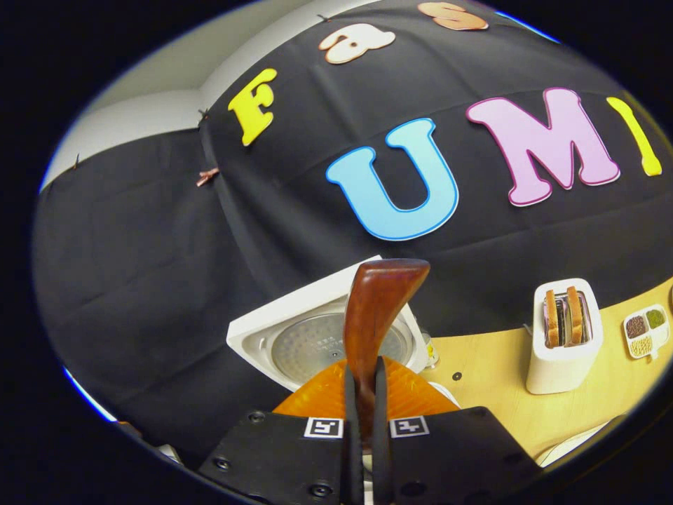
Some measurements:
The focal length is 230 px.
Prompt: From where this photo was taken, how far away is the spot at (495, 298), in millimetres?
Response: 507

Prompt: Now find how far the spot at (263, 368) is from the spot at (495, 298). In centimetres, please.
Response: 60.1

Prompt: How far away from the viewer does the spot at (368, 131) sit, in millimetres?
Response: 519

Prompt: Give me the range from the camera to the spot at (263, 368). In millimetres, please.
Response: 262

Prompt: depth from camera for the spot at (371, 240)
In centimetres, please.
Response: 64.7

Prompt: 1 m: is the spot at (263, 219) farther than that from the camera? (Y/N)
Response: N

